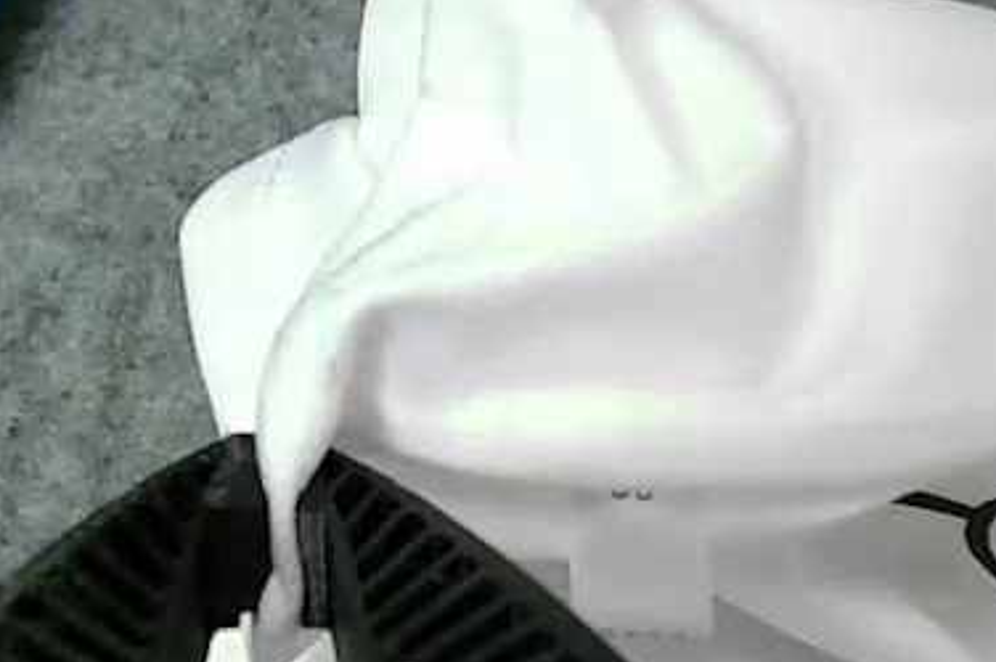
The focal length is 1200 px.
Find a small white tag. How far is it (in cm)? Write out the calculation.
Location: (642, 560)
Edges: (574, 559), (708, 570)
Span in pixels = √((708 - 574)² + (570 - 559)²) = 134 px
Physical span ≈ 1.6 cm
Depth = focal length × physical span / span in pixels = 1200 × 1.6 / 134 = 14.3 cm
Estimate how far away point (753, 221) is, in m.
0.133
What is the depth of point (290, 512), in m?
0.122
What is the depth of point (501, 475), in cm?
13.9
